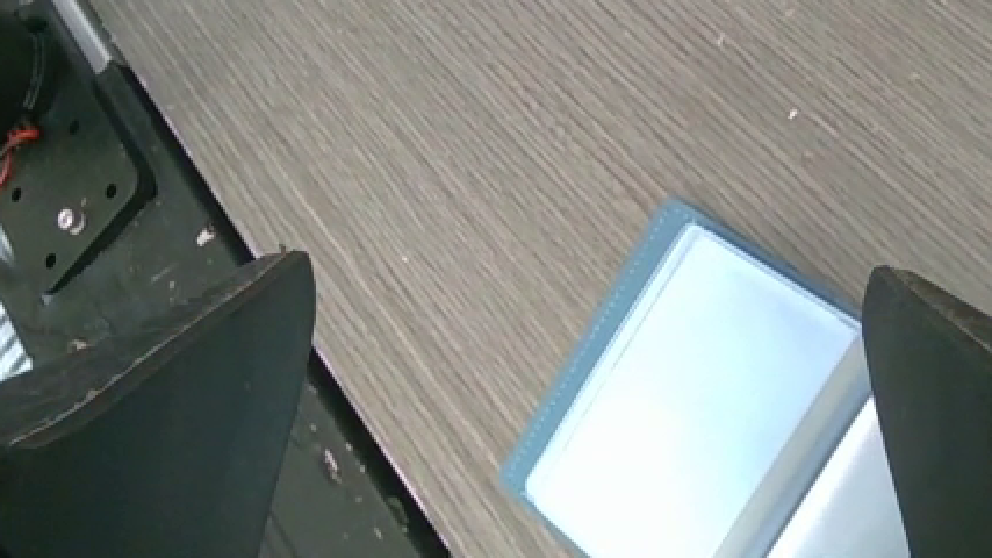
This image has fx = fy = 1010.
What is the current distance between the fingertips and the light-blue card holder at column 688, row 412?
(A) 74 mm
(B) 144 mm
B

